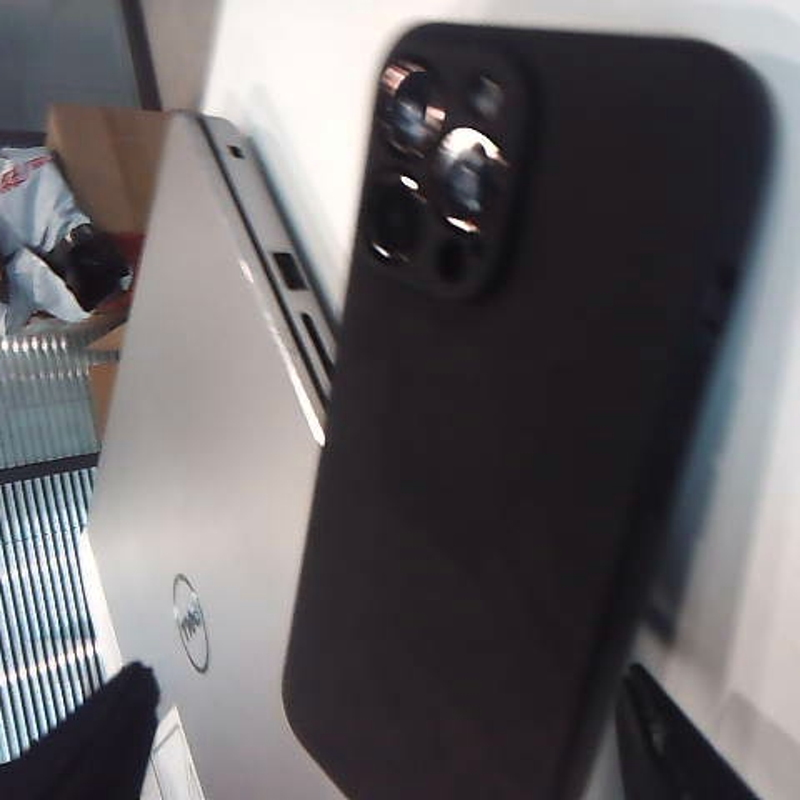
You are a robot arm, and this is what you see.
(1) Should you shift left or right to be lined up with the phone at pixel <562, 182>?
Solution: Right
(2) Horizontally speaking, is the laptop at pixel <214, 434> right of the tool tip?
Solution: No
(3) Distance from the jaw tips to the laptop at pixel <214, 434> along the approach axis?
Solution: About 142 mm
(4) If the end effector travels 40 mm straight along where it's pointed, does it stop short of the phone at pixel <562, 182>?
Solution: Yes
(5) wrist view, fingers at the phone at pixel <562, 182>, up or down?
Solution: Up
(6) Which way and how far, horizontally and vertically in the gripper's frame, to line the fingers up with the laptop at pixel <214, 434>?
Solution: 76 mm to the left / 58 mm down
